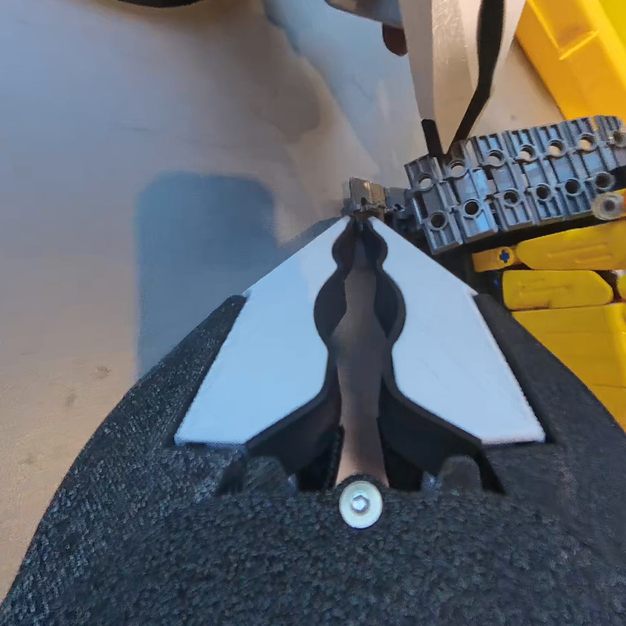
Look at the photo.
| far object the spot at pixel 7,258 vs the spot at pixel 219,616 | the spot at pixel 7,258 |
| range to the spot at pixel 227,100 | 0.149 m |
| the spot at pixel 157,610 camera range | 0.051 m |
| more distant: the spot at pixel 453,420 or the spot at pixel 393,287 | the spot at pixel 393,287 |
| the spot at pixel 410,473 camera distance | 0.166 m |
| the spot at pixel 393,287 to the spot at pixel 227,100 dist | 0.110 m |
